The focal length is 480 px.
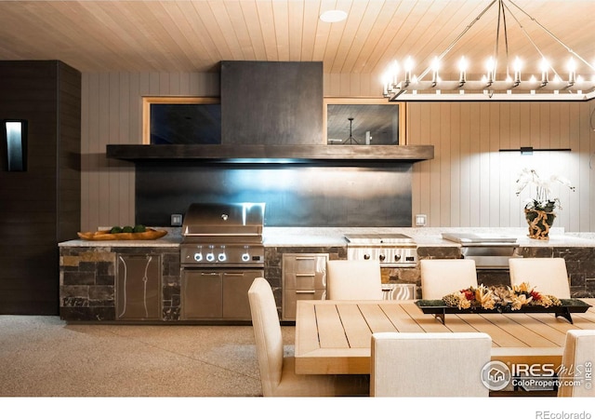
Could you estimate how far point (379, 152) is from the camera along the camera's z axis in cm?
453

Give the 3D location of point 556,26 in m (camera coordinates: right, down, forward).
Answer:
(1.95, -1.37, 3.64)

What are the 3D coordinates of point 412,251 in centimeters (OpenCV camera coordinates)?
(102, 38, 432)

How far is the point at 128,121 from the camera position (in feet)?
16.6

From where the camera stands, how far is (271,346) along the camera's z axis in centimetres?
206

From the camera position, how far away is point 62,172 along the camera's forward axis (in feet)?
15.5

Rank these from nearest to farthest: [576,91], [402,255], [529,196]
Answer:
[576,91] → [402,255] → [529,196]

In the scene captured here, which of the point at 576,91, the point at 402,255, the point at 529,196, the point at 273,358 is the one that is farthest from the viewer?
the point at 529,196

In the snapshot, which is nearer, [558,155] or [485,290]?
[485,290]

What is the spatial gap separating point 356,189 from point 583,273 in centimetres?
222

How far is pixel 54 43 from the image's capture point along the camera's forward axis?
4.11 m

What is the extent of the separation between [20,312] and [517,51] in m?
5.30

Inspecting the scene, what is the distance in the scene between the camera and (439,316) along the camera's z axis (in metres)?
2.35

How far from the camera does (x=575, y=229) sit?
5.11 meters

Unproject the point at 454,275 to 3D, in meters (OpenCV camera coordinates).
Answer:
(0.98, 0.41, 3.04)

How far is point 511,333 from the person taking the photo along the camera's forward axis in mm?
2055

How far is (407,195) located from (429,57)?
4.56 ft

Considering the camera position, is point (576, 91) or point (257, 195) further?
point (257, 195)

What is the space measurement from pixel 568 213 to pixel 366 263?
3179mm

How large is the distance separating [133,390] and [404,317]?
1.75 metres

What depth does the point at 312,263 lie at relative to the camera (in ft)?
14.3

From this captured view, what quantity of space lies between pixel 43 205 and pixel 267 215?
218 cm
